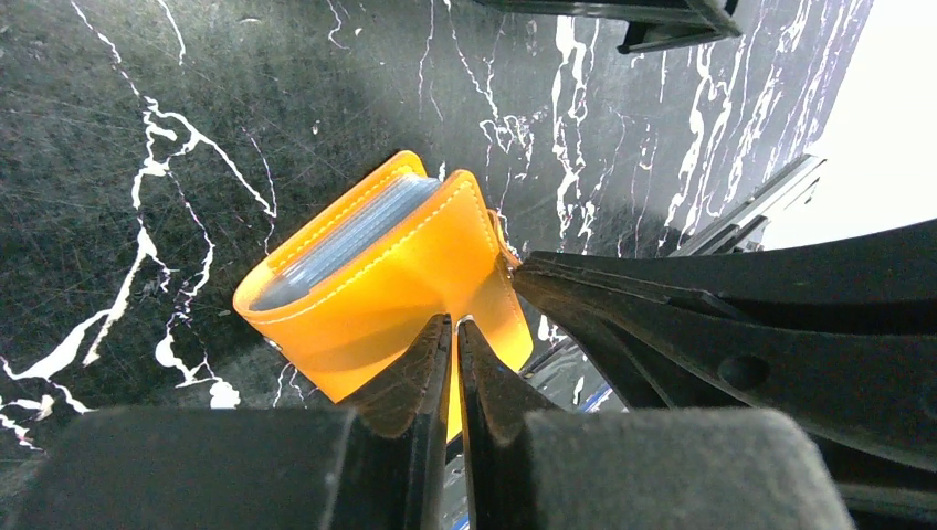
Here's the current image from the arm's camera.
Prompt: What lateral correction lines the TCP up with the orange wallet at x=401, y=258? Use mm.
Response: Something like 14 mm left.

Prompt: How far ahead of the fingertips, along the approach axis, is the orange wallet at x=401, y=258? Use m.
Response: 0.005 m.

